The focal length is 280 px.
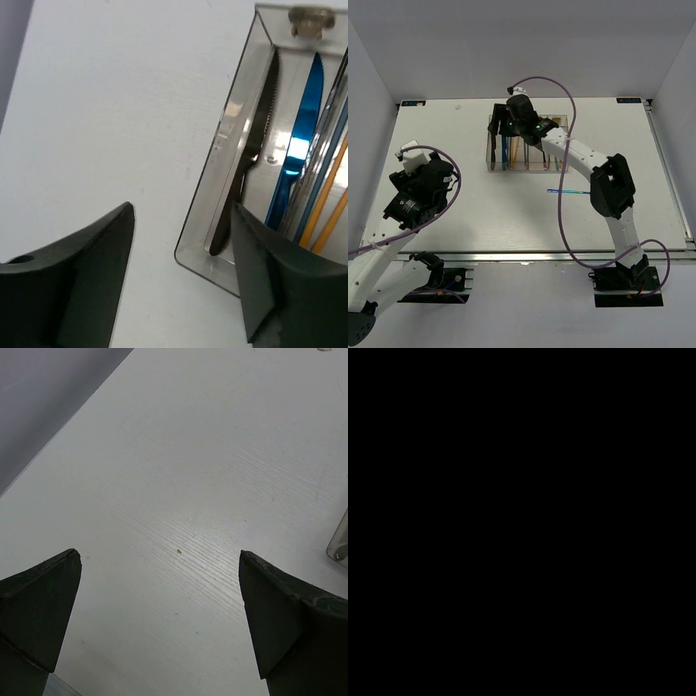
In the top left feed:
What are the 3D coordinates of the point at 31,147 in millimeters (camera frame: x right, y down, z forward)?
(-226, -42, 467)

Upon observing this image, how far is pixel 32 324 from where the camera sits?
0.204 feet

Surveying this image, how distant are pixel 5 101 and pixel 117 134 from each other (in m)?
0.289

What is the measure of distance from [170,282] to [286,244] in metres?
0.255

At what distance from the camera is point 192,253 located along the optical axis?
1.009 ft

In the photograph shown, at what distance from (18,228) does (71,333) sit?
45.3 centimetres

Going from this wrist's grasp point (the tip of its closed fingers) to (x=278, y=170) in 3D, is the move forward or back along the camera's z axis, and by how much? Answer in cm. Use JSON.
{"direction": "forward", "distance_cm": 11.8}

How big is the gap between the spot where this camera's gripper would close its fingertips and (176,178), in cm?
17.6

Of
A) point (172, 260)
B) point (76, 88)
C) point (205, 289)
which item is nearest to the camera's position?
point (205, 289)

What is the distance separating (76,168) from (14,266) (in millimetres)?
356

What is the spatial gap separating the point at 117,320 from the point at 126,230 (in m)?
0.276

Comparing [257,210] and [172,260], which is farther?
[172,260]

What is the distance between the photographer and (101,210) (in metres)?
0.380

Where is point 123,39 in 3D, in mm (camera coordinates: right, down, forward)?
(-66, -177, 381)

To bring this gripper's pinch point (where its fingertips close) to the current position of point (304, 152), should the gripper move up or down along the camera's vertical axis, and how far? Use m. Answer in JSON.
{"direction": "up", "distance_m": 0.039}

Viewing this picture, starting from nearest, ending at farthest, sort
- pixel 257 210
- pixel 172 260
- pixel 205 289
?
pixel 257 210 → pixel 205 289 → pixel 172 260

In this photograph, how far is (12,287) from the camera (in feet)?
0.169

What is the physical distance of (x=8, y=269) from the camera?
0.208 feet

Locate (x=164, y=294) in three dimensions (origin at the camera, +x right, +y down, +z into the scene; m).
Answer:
(-0.011, 0.138, 0.322)

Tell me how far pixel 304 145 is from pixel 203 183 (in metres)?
0.101

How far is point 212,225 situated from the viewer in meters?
0.298

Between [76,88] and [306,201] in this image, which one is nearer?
[306,201]

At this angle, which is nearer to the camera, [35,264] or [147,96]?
[35,264]

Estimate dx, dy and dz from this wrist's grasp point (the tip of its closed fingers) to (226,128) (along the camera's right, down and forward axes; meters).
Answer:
(0.047, -0.063, 0.125)

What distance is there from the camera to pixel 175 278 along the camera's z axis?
316 millimetres

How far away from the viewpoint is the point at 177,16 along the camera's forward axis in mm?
339

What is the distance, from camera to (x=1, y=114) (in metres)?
0.534
